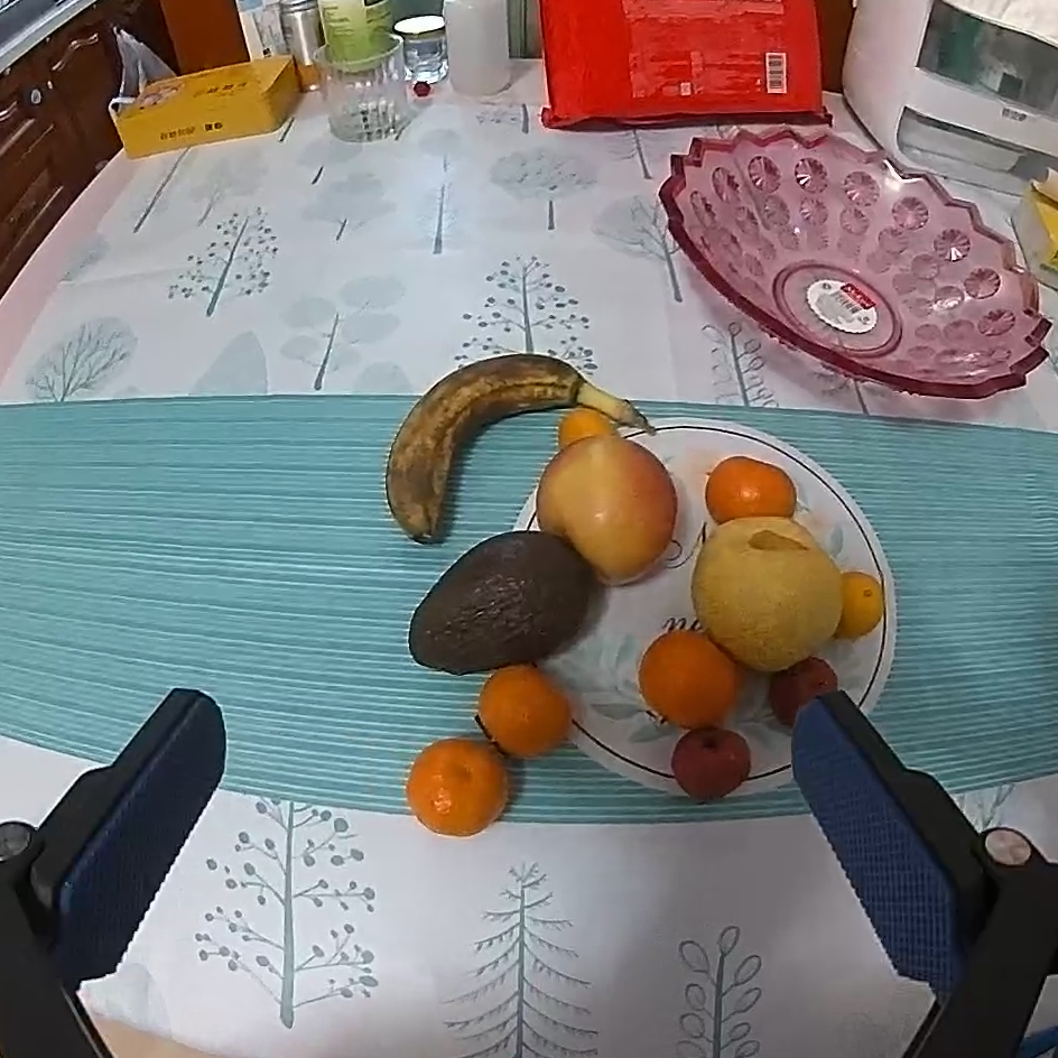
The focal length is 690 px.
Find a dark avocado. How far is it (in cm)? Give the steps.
Position in the image: (513, 595)
Edges: (442, 671), (568, 545)
Span in the image = sqrt((568 - 442)^2 + (671 - 545)^2) = 178 px
Physical span: about 7.5 cm
Distance = focal length * physical span / span in the image = 690 * 7.5 / 178 = 29.1 cm
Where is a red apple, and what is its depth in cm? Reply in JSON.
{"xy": [713, 762], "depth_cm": 25.6}
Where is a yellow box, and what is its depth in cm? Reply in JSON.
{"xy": [239, 100], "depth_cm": 55.5}
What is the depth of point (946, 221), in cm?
41.1
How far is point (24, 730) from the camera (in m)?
0.29
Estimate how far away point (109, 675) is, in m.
0.31
